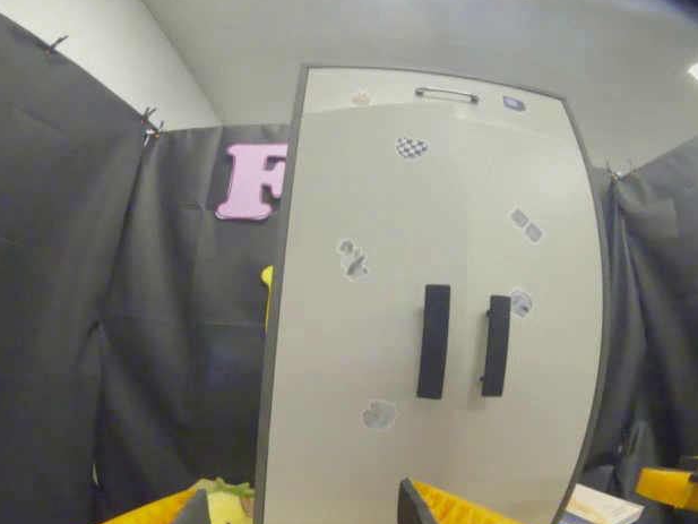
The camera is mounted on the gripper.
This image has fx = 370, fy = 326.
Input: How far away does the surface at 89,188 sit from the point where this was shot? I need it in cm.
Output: 97.7 cm
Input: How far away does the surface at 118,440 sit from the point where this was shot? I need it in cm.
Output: 90.9 cm
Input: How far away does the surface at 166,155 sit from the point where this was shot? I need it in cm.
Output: 123.9 cm
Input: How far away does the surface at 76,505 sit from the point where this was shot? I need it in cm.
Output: 65.9 cm
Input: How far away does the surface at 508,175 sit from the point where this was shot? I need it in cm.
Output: 55.8 cm
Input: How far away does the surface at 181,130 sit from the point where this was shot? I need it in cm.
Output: 127.7 cm
